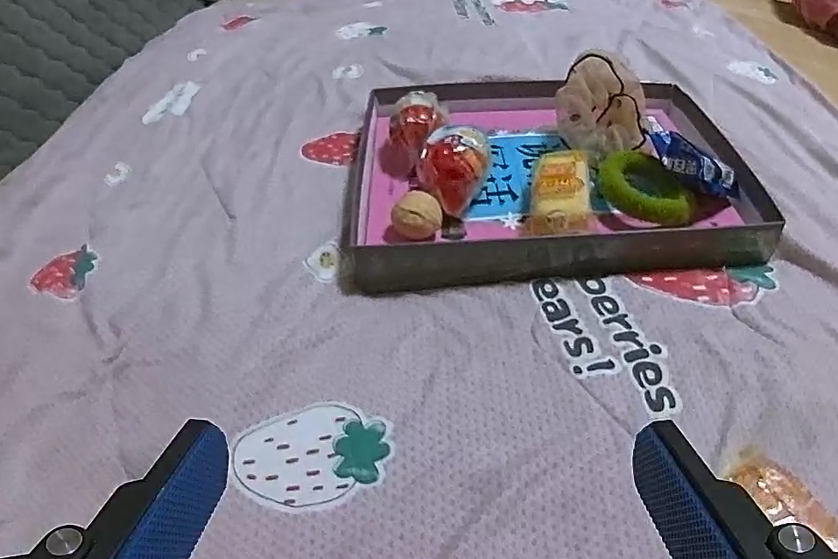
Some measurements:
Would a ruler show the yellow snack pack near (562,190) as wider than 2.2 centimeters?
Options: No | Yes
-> Yes
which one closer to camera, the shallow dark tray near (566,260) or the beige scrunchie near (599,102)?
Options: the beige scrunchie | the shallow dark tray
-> the shallow dark tray
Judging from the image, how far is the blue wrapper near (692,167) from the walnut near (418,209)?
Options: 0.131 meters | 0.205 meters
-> 0.205 meters
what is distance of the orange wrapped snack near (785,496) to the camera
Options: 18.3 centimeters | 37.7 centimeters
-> 18.3 centimeters
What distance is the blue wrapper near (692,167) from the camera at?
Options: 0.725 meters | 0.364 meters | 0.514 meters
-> 0.364 meters
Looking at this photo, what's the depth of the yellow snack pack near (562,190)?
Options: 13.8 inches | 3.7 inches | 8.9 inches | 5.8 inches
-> 13.8 inches
